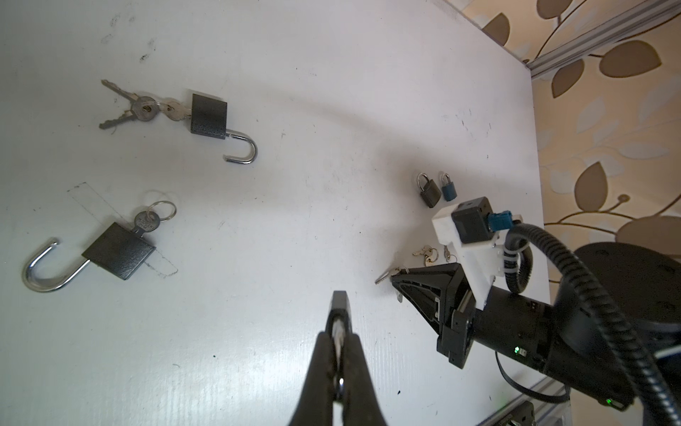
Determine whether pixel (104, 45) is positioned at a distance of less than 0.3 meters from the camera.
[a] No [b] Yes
b

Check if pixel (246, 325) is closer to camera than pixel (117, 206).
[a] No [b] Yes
a

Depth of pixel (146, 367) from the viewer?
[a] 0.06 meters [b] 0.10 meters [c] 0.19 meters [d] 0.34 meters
c

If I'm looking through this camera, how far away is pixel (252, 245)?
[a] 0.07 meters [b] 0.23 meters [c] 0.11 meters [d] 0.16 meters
b

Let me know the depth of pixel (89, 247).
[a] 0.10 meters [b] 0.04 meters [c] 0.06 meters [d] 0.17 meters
d

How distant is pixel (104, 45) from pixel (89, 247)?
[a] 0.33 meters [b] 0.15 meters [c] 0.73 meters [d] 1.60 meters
b

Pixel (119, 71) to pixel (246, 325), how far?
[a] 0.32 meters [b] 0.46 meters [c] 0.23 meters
c

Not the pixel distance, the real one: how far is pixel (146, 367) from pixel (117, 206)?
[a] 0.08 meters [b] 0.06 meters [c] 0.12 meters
c

